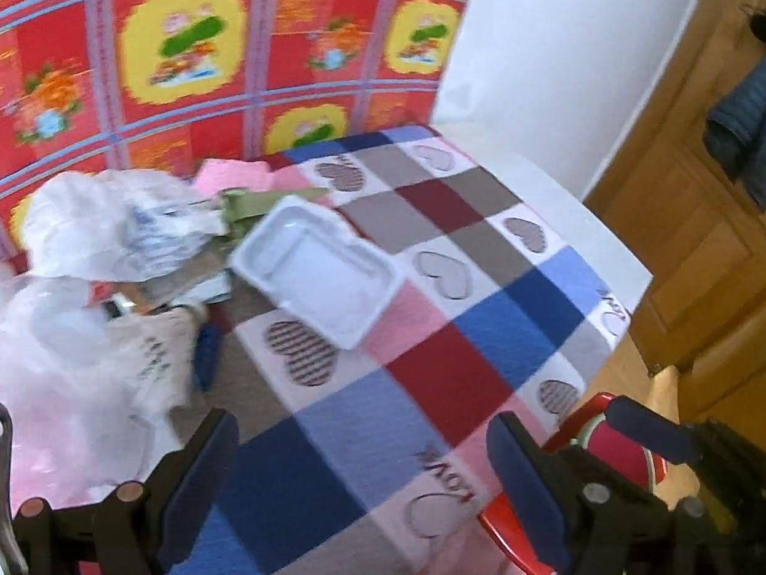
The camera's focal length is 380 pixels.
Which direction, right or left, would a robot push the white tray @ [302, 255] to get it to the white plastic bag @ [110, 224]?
left
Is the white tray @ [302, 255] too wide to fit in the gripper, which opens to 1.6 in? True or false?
true
